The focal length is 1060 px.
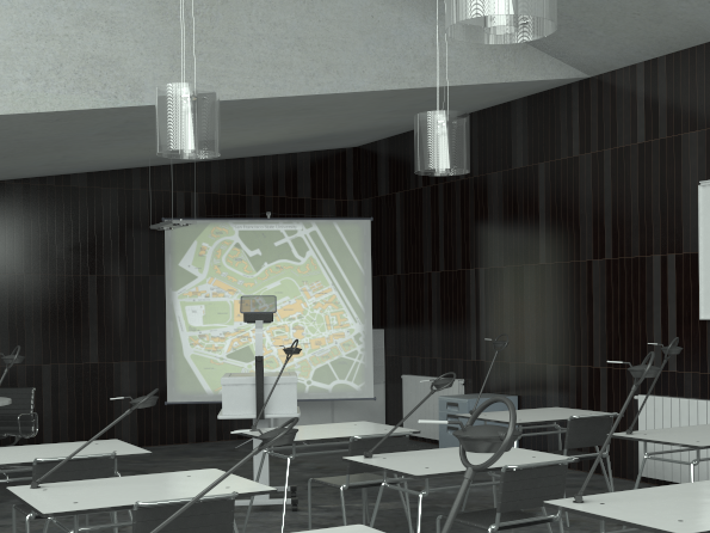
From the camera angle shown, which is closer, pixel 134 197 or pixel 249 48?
pixel 249 48

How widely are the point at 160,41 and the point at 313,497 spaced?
334cm

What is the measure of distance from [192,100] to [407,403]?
5.78 metres

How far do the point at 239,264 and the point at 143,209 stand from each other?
130 centimetres

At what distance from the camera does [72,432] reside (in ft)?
34.6

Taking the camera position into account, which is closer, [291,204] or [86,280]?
[86,280]

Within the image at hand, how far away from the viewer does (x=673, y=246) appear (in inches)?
307

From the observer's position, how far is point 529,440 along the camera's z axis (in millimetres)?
9292

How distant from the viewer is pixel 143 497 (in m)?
4.03

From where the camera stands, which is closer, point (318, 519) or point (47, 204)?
point (318, 519)

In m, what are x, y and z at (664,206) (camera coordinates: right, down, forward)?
(2.32, -0.45, 7.89)

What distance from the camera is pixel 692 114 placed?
302 inches

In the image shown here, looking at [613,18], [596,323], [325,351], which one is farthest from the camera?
[325,351]

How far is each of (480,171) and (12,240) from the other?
14.8ft

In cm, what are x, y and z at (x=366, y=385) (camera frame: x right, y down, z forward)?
(12, 117, 1041)

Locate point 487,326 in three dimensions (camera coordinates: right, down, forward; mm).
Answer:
(1244, 566, 9867)

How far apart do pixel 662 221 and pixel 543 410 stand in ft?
5.85

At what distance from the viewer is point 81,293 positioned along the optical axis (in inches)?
419

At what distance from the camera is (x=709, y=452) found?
24.0 ft

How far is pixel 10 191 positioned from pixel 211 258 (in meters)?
2.01

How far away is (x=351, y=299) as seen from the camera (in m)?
10.5

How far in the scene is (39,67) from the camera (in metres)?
6.61

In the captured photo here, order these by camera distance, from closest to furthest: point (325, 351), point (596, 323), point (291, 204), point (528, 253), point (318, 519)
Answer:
point (318, 519) < point (596, 323) < point (528, 253) < point (325, 351) < point (291, 204)
